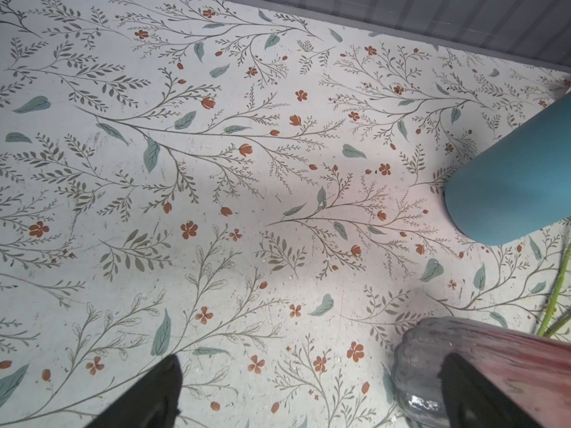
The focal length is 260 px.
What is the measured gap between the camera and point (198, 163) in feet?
0.993

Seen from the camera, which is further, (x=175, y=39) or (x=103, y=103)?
(x=175, y=39)

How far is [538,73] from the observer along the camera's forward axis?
423 millimetres

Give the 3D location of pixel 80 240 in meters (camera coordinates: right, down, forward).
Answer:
(-0.187, 0.024, 0.264)

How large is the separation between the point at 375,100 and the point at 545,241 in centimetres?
28.1

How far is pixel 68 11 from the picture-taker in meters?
0.360

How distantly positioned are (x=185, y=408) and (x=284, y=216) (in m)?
0.180

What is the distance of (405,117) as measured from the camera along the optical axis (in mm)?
356

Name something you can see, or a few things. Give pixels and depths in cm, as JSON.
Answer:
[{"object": "blue vase", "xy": [567, 145], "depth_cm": 18.3}]

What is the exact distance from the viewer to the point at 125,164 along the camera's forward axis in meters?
0.295

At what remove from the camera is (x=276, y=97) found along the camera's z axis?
346 millimetres

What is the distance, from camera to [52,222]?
268 mm

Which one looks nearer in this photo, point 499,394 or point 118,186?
point 499,394

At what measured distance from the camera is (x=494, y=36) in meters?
0.434

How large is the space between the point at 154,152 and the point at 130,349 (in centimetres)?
18.3

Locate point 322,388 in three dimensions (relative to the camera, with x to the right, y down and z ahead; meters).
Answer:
(0.034, 0.148, 0.235)

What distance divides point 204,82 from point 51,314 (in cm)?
27.0

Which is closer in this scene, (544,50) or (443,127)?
(443,127)
